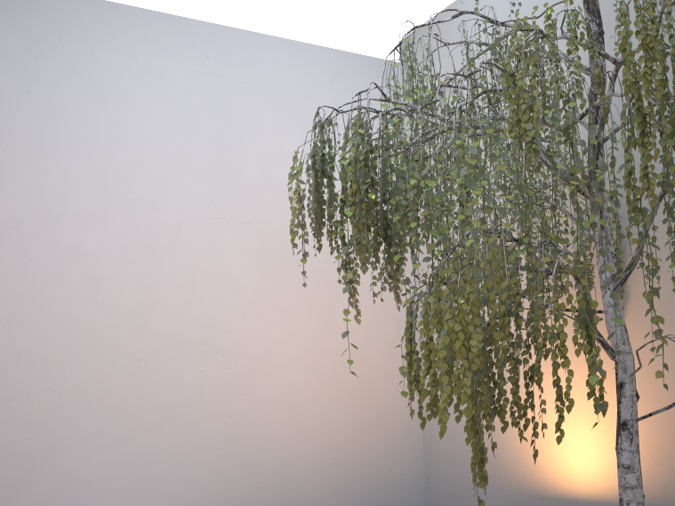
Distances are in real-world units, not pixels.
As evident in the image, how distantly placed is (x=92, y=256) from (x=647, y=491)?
10.2 feet

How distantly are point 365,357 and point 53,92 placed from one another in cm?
228

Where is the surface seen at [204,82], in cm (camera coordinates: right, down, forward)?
(-77, -101, 482)

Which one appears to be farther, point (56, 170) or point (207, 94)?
point (207, 94)

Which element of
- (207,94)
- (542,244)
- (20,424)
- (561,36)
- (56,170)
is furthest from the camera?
(207,94)

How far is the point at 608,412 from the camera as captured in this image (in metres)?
3.53

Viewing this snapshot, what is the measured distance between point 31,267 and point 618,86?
10.0ft

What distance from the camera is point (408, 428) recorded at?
16.5 ft

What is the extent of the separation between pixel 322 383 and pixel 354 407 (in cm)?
27

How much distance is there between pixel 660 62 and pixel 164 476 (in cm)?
346

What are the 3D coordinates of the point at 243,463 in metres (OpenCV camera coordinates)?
(-0.50, 1.21, 4.54)

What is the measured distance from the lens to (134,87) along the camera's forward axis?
15.2 ft

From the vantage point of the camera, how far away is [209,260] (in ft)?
15.3

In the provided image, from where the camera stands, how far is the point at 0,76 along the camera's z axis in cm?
436

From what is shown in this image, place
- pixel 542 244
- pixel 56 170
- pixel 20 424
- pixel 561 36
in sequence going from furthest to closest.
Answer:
pixel 56 170 > pixel 20 424 > pixel 561 36 > pixel 542 244

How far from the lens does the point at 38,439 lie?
163 inches

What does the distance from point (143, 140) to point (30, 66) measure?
2.03ft

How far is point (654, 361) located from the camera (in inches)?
129

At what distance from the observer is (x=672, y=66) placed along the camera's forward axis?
6.51 feet

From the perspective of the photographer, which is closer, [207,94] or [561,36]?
[561,36]

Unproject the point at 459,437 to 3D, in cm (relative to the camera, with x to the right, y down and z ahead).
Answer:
(77, 117, 468)

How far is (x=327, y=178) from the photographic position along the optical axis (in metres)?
2.85

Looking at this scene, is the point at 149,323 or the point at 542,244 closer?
the point at 542,244
